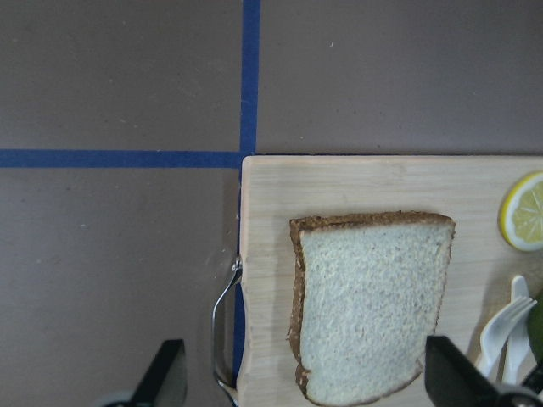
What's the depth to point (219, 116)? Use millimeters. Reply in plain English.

In this image, the depth of point (219, 116) is roughly 227 millimeters.

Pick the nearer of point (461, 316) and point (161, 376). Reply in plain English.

Between point (461, 316) and point (161, 376), the one more in the foreground is point (161, 376).

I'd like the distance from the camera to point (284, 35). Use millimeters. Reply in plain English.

The range from the camera to point (284, 35) is 223 millimeters.

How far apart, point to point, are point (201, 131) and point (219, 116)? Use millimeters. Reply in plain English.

As the crow flies, point (201, 131) to point (219, 116) is 14 millimeters.

